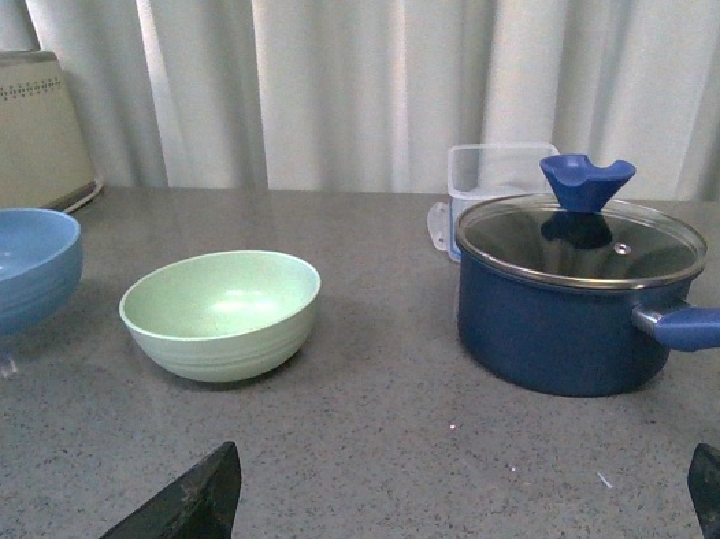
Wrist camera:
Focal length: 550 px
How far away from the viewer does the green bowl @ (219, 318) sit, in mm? Depth: 440mm.
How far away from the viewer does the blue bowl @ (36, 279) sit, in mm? Depth: 351mm.
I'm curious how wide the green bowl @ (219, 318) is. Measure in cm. Probably around 12.5cm.
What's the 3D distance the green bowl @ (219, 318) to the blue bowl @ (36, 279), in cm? That's roughly 12.8cm.
